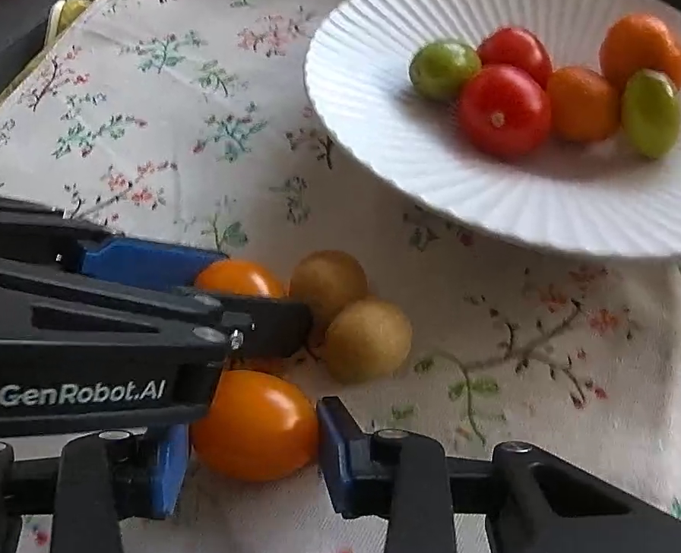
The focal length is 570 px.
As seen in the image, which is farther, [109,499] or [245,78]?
[245,78]

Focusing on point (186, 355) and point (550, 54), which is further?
point (550, 54)

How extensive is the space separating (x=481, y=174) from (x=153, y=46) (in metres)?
0.24

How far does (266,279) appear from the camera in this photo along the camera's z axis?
18.5 cm

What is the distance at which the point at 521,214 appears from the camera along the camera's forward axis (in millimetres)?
175

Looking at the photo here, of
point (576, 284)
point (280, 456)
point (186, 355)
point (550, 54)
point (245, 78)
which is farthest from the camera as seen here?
point (245, 78)

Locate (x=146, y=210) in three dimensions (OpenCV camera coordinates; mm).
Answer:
(-87, -30, 244)

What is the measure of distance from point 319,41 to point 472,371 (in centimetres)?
15.4

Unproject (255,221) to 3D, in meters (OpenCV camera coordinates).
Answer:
(-0.034, -0.023, 0.229)

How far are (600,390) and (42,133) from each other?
0.31 metres

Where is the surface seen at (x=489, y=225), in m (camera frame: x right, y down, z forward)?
(0.044, -0.014, 0.160)

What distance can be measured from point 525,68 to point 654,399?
5.88 inches

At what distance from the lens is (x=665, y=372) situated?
0.17 meters

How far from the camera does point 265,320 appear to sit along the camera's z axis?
0.17 metres

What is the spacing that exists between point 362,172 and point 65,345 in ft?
0.57

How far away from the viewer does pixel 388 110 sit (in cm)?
22.5

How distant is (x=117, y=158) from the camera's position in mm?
272

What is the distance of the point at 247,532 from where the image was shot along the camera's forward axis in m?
0.15

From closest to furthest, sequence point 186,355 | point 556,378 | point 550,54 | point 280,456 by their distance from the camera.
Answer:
point 186,355
point 280,456
point 556,378
point 550,54

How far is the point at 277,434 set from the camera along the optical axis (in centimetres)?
13.0

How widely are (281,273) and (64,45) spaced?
0.26 m

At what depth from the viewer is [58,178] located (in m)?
0.27
